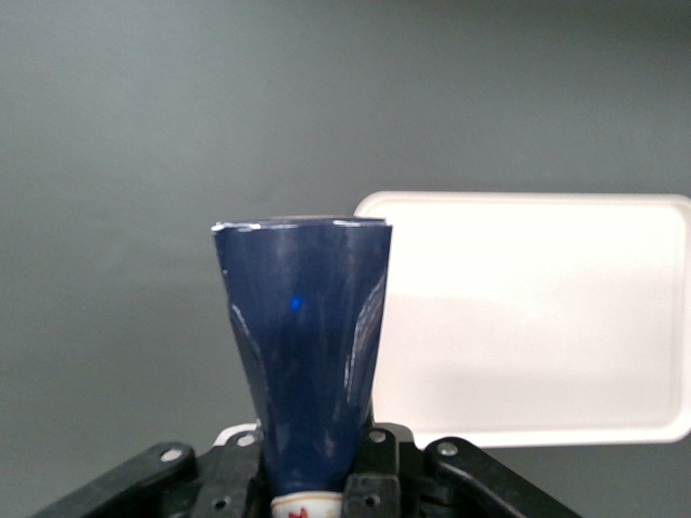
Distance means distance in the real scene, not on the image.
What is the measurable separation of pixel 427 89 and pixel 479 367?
0.290m

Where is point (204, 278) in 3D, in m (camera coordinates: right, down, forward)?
(-0.141, 0.014, 0.409)

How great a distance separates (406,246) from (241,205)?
0.169m

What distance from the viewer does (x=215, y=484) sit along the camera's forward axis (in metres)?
0.091

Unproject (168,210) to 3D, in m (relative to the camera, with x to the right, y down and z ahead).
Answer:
(-0.173, -0.052, 0.402)

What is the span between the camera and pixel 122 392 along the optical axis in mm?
410

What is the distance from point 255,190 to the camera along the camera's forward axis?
0.411 metres

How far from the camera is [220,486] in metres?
0.090

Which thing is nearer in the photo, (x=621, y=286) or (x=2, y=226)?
(x=2, y=226)

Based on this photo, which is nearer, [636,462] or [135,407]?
[135,407]

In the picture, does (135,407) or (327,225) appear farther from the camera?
(135,407)

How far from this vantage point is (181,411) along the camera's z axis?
1.358ft

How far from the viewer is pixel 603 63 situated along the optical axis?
42.7cm

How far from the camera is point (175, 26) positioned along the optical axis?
0.391 metres

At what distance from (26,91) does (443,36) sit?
39.9cm

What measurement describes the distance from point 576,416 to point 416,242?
25.9 cm

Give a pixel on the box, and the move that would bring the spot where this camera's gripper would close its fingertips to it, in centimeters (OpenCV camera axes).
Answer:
(308, 345), offset (0.3, -3.4, -6.9)

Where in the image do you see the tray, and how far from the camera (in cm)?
(529, 312), 43.9 cm

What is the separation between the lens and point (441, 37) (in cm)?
41.4
